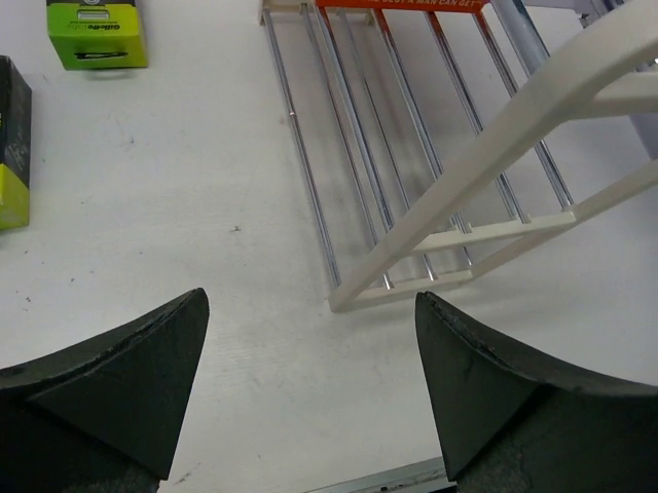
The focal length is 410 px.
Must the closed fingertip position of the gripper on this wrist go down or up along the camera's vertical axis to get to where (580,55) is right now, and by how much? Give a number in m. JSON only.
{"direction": "up", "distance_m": 0.084}

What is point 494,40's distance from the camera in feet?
1.313

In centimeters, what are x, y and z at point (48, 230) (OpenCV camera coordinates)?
(-29.8, -2.2, 42.9)

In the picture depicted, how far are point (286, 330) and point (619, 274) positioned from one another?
1.597 ft

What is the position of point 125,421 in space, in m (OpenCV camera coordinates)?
(-0.045, 0.038, 0.089)

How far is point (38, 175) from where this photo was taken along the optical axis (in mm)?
447

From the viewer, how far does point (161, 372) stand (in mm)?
107

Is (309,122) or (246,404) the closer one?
(246,404)

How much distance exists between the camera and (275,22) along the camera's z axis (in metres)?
0.602

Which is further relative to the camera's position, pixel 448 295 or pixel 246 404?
pixel 448 295

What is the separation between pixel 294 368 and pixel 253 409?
0.059 meters

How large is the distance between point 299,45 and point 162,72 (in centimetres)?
20.1

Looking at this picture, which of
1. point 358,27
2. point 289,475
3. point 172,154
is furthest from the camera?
point 358,27

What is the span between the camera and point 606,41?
5.12 inches

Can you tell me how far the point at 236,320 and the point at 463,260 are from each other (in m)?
0.296

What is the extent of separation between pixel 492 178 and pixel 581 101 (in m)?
0.056

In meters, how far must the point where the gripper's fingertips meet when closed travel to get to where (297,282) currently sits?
0.321

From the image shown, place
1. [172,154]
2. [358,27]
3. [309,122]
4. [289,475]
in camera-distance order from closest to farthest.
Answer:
[289,475] → [172,154] → [309,122] → [358,27]

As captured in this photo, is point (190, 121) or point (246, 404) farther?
point (190, 121)

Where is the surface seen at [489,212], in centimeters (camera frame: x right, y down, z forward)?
(22.8, -5.5, 56.4)

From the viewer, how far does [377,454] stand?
422mm

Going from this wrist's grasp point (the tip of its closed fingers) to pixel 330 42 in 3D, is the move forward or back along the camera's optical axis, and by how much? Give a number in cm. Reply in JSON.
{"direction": "forward", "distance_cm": 20.9}

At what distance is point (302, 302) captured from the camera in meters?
0.462

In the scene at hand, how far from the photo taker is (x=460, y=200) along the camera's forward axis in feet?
0.707

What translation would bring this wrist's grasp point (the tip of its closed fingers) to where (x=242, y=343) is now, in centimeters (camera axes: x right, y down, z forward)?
(-8.6, 8.2, 28.3)

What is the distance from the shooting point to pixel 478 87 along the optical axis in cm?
64.7

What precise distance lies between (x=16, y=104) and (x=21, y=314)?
0.230 m
